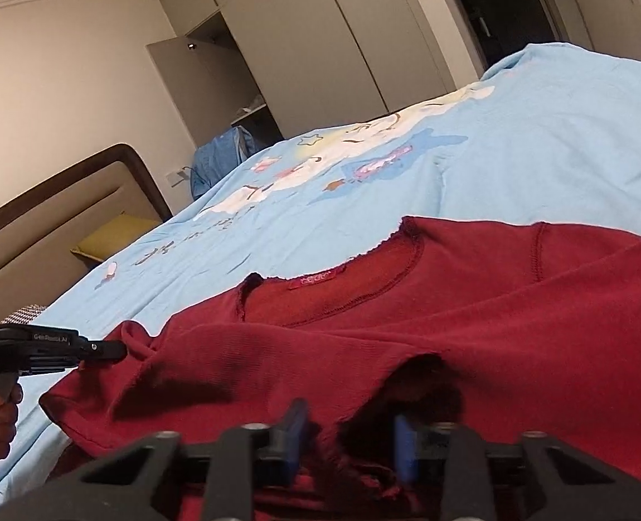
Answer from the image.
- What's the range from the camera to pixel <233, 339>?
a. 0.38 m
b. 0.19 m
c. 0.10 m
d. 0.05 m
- b
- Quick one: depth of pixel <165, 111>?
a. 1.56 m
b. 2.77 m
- b
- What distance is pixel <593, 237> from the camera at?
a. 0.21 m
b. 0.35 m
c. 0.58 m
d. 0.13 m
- a
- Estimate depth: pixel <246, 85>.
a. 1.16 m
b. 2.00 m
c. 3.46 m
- c
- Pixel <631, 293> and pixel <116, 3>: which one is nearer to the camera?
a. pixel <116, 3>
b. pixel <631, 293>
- b
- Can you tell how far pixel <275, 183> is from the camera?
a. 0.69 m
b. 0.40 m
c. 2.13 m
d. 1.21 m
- d
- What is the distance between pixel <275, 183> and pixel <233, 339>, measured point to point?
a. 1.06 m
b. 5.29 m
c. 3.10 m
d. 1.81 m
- a
